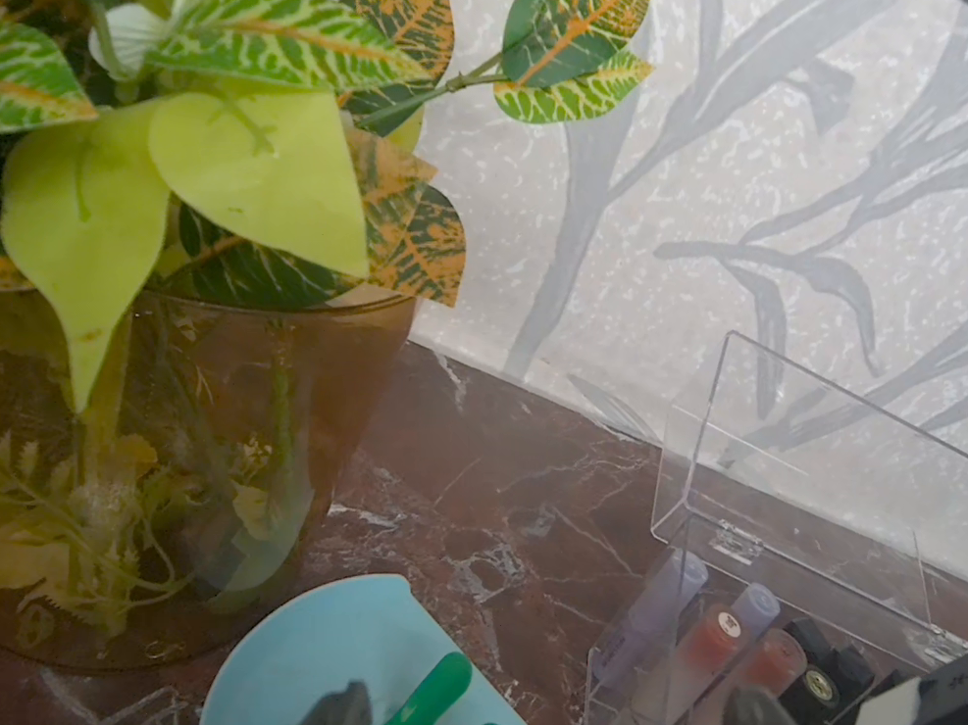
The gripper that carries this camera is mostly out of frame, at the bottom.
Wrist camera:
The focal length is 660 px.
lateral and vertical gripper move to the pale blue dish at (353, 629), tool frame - left by 3.3 inches, then down by 5.7 inches
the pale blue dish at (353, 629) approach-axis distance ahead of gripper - 5.7 inches
